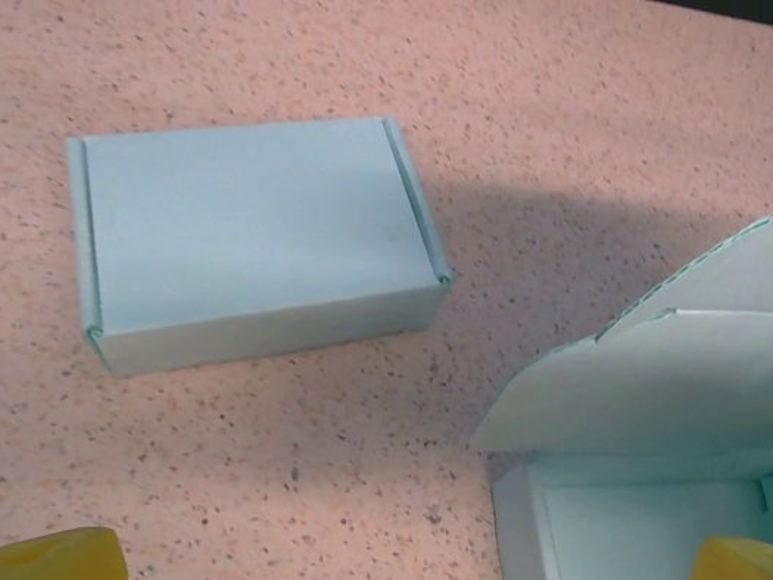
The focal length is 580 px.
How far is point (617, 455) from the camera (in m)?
0.246
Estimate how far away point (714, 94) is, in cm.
43.0
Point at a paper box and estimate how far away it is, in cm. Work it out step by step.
Pixel: (249, 242)
Opposite edges: (78, 258), (434, 228)
Apparent size = √((434 - 78)² + (258 - 228)²) = 357 px
True size ≈ 15.3 cm
Distance = focal length · true size / apparent size = 580 · 15.3 / 357 = 24.9 cm
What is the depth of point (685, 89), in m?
0.426
